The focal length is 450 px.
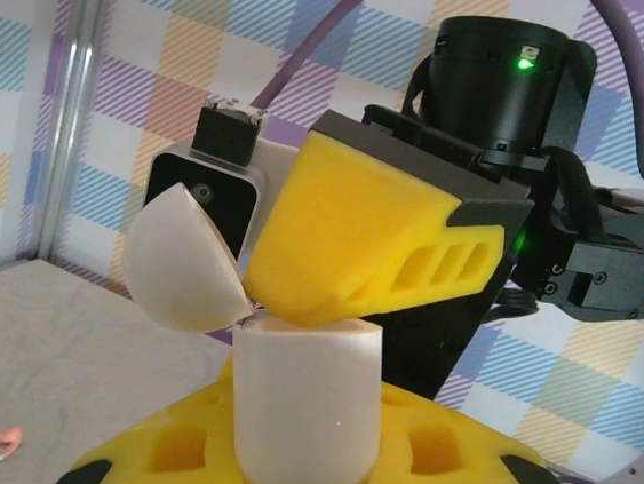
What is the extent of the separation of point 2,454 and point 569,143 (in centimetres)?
48.7

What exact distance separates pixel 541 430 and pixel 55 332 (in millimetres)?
705

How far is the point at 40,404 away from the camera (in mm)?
443

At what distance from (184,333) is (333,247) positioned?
634 mm

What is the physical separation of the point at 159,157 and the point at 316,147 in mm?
99

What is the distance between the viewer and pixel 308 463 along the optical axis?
2.28 inches

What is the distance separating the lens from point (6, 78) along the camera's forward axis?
1.857ft

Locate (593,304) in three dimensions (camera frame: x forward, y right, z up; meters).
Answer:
(0.211, 0.125, -0.029)

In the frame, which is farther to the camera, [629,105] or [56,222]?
[56,222]

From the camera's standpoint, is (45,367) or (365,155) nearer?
(365,155)

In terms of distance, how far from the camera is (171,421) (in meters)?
0.070

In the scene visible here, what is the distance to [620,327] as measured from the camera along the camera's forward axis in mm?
640

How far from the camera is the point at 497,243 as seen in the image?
0.327 feet

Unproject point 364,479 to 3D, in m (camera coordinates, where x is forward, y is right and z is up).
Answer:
(0.061, 0.006, -0.032)

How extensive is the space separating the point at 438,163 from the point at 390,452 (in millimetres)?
56

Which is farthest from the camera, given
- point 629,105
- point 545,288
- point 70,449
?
point 629,105

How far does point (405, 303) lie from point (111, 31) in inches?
29.19

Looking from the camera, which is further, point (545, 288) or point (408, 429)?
point (545, 288)

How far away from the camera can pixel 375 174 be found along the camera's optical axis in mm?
78

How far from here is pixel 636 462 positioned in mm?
363

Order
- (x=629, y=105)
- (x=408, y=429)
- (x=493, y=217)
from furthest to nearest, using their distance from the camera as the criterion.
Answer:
(x=629, y=105) → (x=493, y=217) → (x=408, y=429)

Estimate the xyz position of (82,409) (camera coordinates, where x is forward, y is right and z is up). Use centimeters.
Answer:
(45.9, -25.2, -17.6)

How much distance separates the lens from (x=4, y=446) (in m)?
0.387
